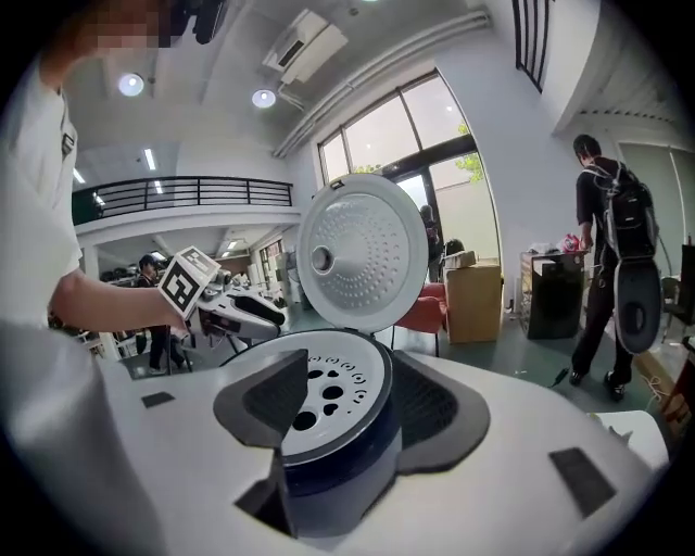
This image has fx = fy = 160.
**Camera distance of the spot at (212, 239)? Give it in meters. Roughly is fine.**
4.31 meters

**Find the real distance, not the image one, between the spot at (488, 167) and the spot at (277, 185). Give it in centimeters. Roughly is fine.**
485 centimeters

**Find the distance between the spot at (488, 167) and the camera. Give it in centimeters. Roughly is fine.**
164 centimeters

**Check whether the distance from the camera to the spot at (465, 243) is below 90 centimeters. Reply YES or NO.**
NO

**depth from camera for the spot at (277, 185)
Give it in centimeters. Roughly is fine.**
420 centimeters

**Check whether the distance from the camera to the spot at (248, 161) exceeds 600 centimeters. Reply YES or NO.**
NO

